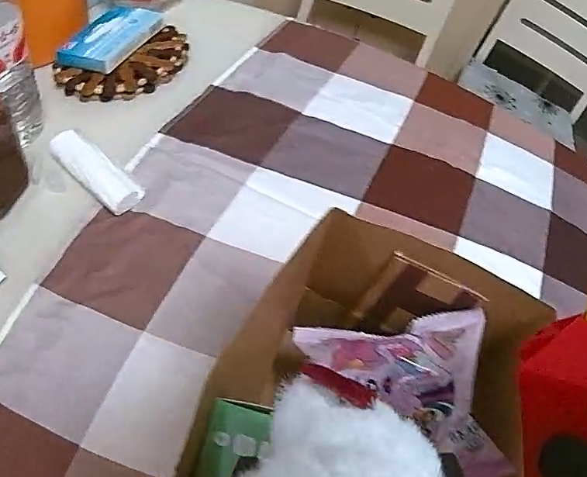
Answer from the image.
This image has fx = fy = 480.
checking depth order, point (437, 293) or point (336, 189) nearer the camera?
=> Point (437, 293)
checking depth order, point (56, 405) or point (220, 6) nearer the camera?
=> Point (56, 405)
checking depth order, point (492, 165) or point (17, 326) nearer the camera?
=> Point (17, 326)
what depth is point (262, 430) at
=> 8 inches
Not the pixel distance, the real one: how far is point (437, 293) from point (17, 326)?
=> 13 inches
